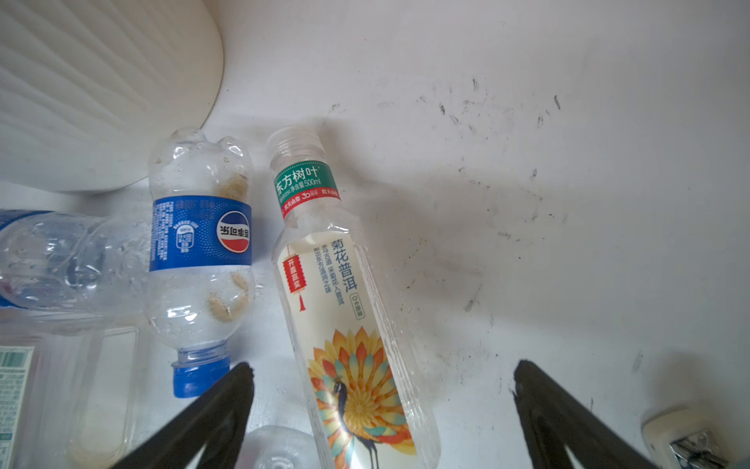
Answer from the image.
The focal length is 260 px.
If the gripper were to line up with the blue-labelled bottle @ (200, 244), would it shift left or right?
Left!
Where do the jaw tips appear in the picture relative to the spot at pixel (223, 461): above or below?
In the picture, the jaw tips are above the spot at pixel (223, 461).
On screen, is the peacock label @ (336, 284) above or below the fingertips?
In the picture, the peacock label @ (336, 284) is above the fingertips.
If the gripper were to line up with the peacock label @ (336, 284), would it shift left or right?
Left!
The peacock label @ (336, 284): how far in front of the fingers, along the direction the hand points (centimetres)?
5.0cm.
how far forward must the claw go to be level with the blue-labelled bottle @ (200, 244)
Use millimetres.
Around 73mm to go.
